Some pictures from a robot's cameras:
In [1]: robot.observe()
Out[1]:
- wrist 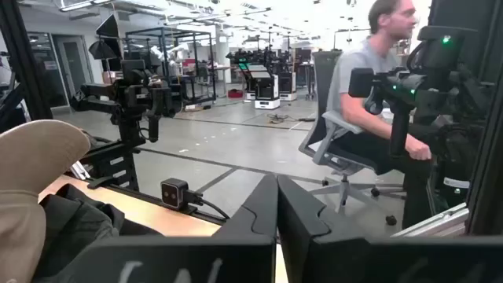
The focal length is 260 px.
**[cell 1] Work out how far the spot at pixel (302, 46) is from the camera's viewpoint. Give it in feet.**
about 16.7 feet

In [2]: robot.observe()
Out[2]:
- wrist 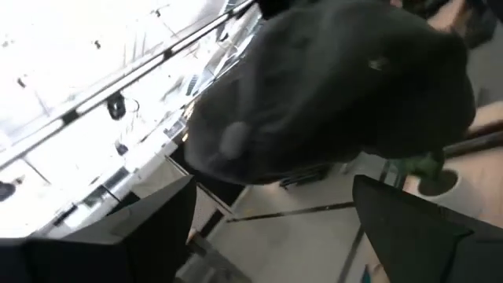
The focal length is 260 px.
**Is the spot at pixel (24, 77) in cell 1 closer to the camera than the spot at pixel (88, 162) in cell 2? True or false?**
true

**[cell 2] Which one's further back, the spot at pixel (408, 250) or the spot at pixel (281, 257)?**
the spot at pixel (281, 257)

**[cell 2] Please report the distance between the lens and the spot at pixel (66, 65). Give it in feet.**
about 9.5 feet

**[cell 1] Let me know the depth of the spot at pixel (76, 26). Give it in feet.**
about 15.2 feet

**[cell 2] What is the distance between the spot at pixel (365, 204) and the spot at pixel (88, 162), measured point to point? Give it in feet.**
about 15.7 feet

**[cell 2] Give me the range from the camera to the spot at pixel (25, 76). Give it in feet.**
about 8.5 feet

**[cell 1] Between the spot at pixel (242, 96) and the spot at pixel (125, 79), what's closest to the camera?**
the spot at pixel (125, 79)

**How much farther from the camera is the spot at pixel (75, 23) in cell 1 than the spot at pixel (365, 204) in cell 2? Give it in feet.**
14.8 feet

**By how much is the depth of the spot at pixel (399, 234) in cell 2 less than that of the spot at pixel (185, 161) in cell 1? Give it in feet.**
9.3 feet

